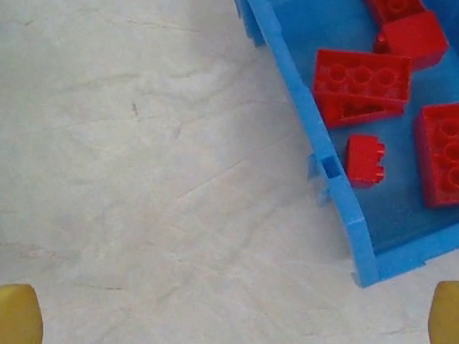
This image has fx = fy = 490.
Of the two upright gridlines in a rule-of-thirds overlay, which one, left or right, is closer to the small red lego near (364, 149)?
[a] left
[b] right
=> [b]
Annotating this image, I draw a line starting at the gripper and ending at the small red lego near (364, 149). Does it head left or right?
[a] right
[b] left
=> [a]
